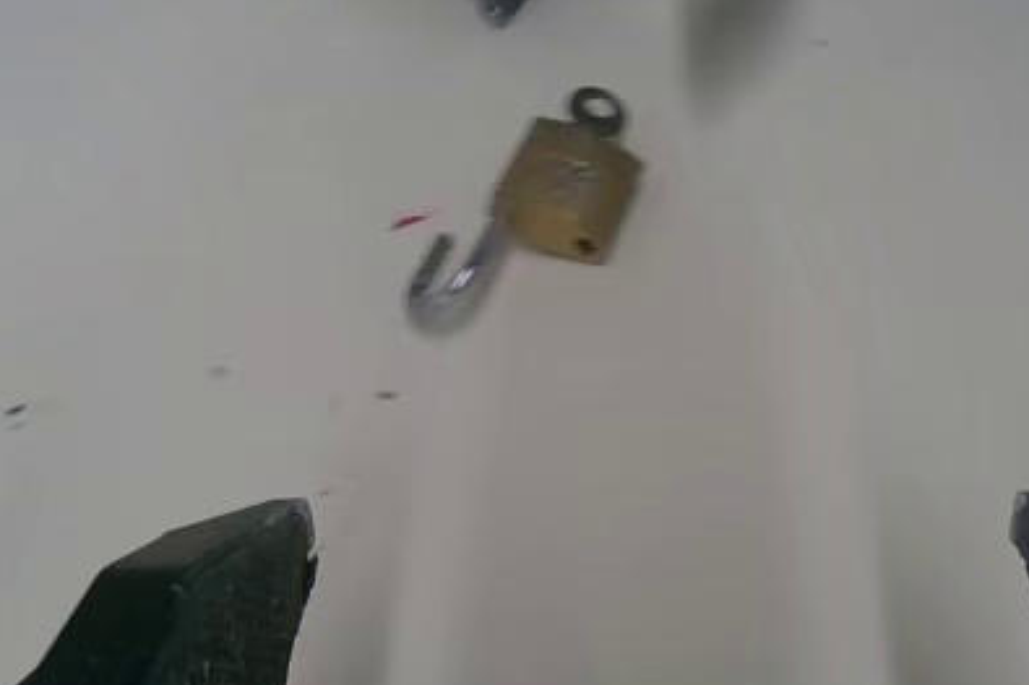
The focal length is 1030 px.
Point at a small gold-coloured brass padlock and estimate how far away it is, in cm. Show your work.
Location: (569, 183)
Opposite edges: (518, 150), (632, 196)
Apparent size = sqrt((632 - 518)**2 + (196 - 150)**2) = 123 px
True size ~ 2.3 cm
Depth = focal length * true size / apparent size = 1030 * 2.3 / 123 = 19.3 cm
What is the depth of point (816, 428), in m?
0.169
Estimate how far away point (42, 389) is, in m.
0.195
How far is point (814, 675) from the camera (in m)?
0.147
